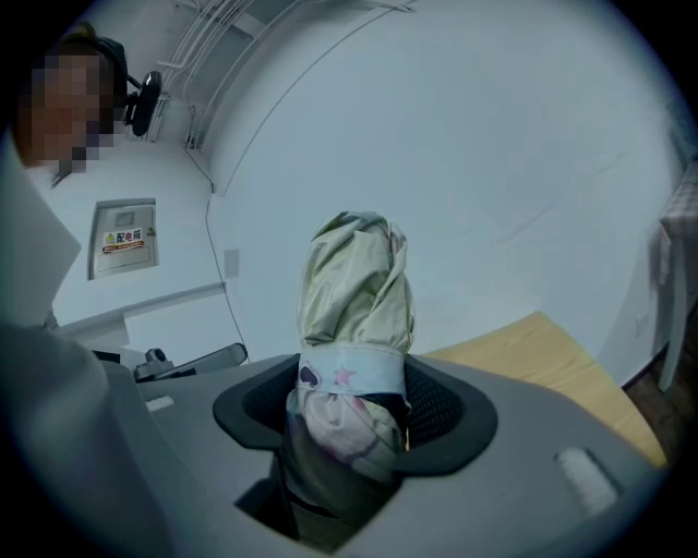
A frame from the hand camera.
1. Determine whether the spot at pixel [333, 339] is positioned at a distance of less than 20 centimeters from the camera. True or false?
True.
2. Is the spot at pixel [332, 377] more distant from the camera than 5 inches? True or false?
False.
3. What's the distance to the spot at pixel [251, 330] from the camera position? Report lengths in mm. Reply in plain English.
From the lens, the spot at pixel [251, 330] is about 1060 millimeters away.
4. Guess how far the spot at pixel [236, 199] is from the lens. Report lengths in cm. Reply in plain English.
Looking through the camera, the spot at pixel [236, 199] is about 87.7 centimeters away.
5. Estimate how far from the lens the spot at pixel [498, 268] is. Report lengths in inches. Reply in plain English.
From the lens, the spot at pixel [498, 268] is about 13.9 inches away.
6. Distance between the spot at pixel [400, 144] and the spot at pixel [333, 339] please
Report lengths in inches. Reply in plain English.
The spot at pixel [400, 144] and the spot at pixel [333, 339] are 22.2 inches apart.
